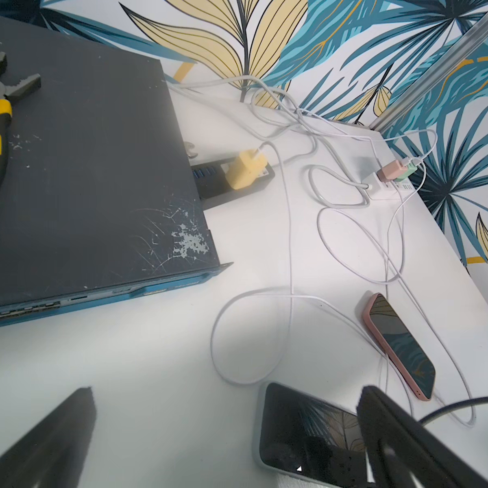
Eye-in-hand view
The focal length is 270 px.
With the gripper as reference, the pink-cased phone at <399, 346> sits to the right.
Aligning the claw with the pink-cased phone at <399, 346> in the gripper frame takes 10.8 inches right and 9.6 inches down.
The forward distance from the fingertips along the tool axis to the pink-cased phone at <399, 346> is 9.9 inches.
